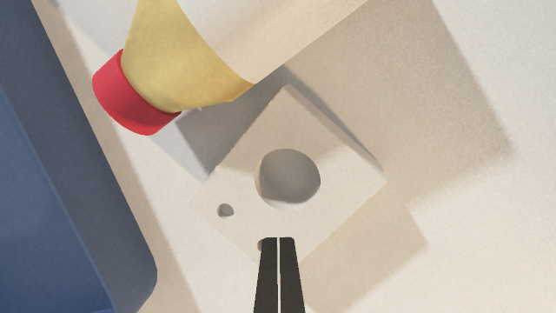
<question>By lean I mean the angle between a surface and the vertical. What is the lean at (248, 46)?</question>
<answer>about 52°</answer>
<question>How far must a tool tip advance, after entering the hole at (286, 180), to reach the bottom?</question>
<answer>about 1.4 centimeters</answer>
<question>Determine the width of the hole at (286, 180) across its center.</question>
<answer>about 2.6 centimeters</answer>
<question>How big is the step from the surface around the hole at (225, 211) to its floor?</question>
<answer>about 0.4 centimeters</answer>
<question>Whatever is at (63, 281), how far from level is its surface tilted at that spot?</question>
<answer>about 0°</answer>
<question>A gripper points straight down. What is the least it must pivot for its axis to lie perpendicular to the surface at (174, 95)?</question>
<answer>about 44°</answer>
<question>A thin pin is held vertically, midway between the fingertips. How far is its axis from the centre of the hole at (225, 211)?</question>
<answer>about 2.6 centimeters</answer>
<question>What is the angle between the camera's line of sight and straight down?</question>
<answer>about 19°</answer>
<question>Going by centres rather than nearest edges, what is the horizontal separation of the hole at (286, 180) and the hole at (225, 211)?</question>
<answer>about 3.0 centimeters</answer>
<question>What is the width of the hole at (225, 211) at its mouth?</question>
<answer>about 0.7 centimeters</answer>
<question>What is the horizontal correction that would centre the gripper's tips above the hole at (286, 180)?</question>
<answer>about 1.3 centimeters</answer>
